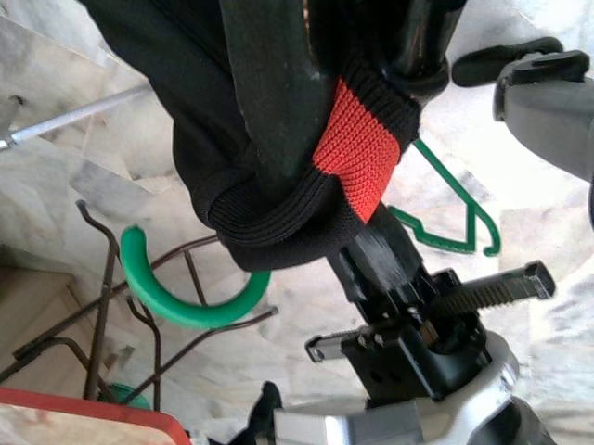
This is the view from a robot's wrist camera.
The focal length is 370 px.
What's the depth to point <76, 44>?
893 mm
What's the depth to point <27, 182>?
1188 mm
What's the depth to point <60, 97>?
985 mm
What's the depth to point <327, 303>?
1309 mm
